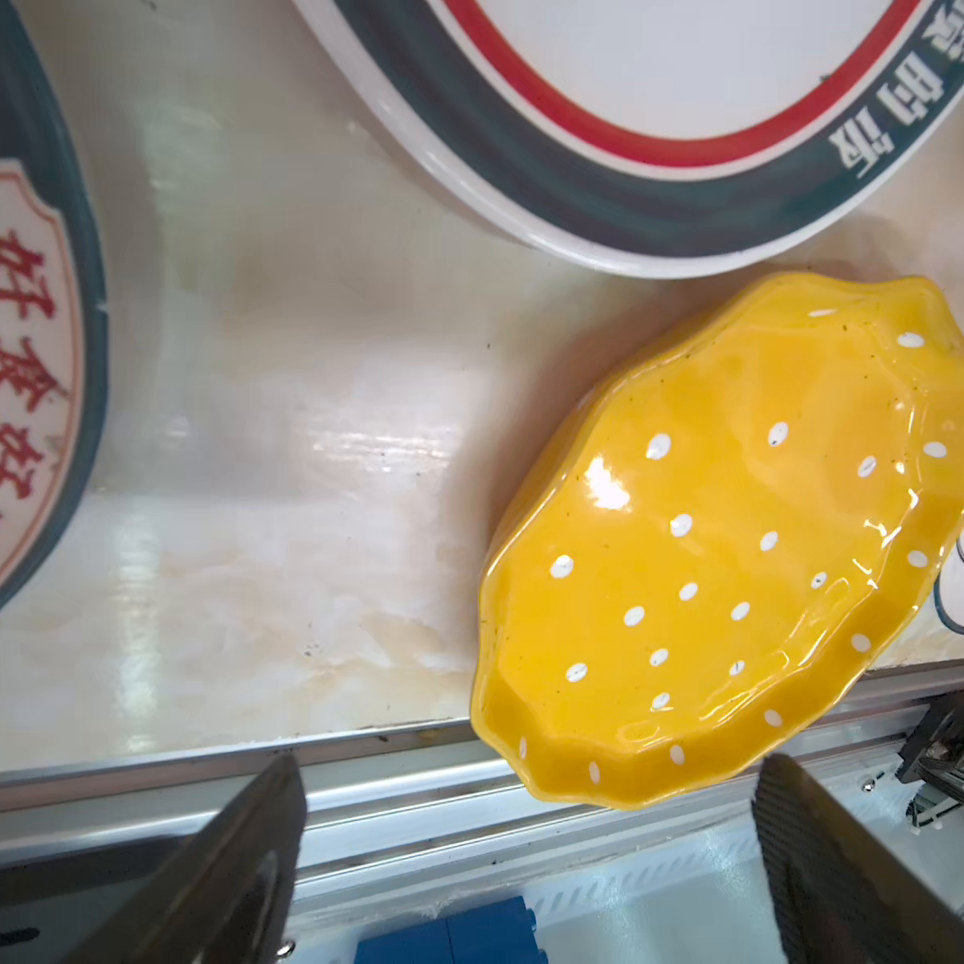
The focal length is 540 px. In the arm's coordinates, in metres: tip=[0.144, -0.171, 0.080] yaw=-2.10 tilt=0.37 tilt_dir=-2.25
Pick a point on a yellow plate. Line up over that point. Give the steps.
Yellow plate: pixel (734, 516)
Where the gripper would land: (434, 533)
Gap right in the image: about 0.102 m
Gap up in the image: about -0.013 m (measured parallel to the ground, though from here the point appears above the landing spot)
Image right, in the arm's axes = (cos(yaw), sin(yaw)) = (cos(-2.10), sin(-2.10)) = (-0.505, -0.863)
Image up, in the arm's axes = (-sin(yaw), cos(yaw)) = (0.863, -0.505)
Move = gap right * image right + gap up * image up = 0.102 * (-0.505, -0.863) + (-0.013) * (0.863, -0.505) = (-0.063, -0.081) m
Goal = tip + move = (0.144, -0.171) + (-0.063, -0.081) = (0.081, -0.252) m
Distance to move = sqrt((-0.063)^2 + (-0.081)^2) = 0.103 m
Lined up before moving (within 0.02 m)? 0.103 >= 0.02, so no
